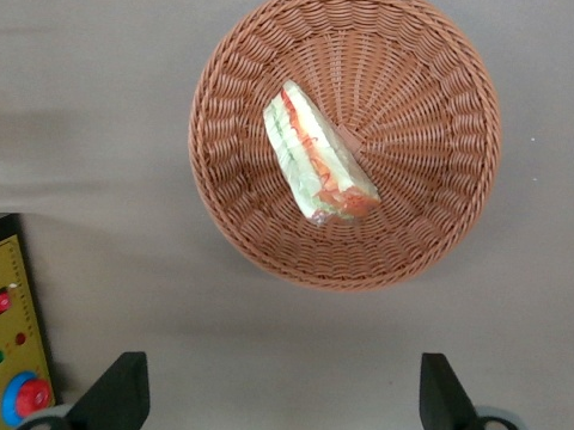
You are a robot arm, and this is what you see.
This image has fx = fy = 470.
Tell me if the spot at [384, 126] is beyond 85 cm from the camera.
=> no
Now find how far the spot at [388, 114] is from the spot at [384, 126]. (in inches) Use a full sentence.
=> Between the spot at [384, 126] and the spot at [388, 114], the distance is 0.5 in.
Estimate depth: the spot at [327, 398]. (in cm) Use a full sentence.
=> The estimated depth of the spot at [327, 398] from the camera is 58.1 cm.
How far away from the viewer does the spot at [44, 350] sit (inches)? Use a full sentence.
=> The spot at [44, 350] is at a depth of 23.3 in.
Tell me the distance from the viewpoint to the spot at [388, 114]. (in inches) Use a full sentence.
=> In camera coordinates, the spot at [388, 114] has a depth of 18.1 in.
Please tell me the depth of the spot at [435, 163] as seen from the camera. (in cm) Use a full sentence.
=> Along the camera's viewing axis, the spot at [435, 163] is 46.6 cm out.
